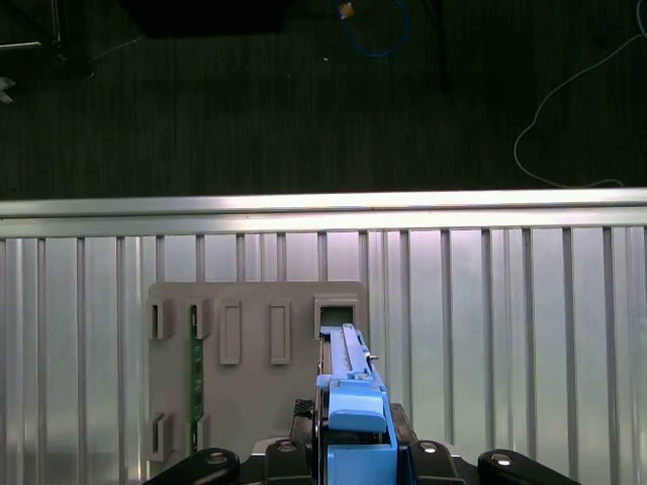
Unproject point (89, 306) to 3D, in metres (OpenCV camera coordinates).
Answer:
(-0.228, 0.058, 0.387)

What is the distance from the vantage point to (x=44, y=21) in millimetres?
1219

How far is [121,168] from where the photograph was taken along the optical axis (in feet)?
3.966

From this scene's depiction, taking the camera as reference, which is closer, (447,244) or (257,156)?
(447,244)

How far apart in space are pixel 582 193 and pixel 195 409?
1.384 feet

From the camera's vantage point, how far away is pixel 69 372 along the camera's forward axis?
1.266 ft

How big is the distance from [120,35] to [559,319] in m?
1.390

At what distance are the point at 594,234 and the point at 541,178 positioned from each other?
36.79 inches

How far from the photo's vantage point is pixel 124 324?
0.387 m

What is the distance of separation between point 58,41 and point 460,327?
133.6cm

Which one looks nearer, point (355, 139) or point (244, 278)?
point (244, 278)

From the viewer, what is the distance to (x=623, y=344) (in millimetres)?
386

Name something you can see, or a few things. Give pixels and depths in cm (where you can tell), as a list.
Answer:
- disk (349, 369)
- grey holder plate (253, 403): 37.5 cm

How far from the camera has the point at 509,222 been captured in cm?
38.8

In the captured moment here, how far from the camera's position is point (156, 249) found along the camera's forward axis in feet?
1.274

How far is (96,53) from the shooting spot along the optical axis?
121.3 cm

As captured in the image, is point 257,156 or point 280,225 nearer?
point 280,225

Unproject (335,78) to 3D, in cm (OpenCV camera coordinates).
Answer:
(3.4, -51.4, 121.0)
